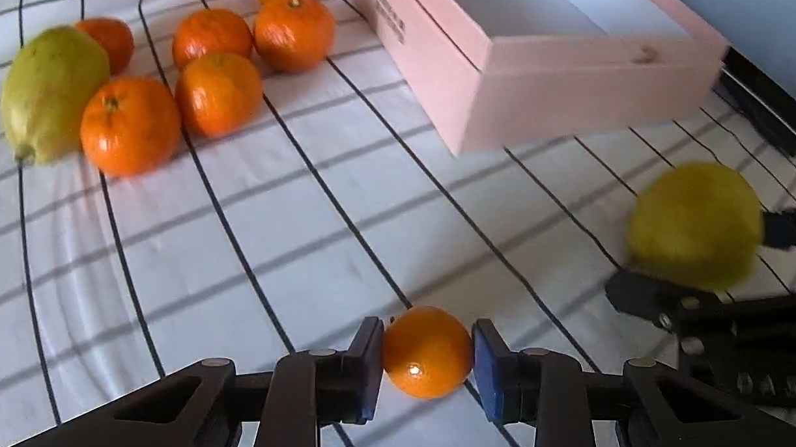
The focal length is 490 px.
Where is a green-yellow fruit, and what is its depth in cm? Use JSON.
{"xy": [53, 94], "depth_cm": 16.6}
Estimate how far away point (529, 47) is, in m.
0.205
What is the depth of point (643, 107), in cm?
27.4
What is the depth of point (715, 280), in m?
0.181
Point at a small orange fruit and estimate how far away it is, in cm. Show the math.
Position in the image: (428, 352)
Endpoints: (427, 306), (427, 400)
Apparent size = 400 - 306 = 94 px
Actual size ≈ 2.7 cm
Depth = focal length · actual size / apparent size = 490 · 2.7 / 94 = 14.1 cm
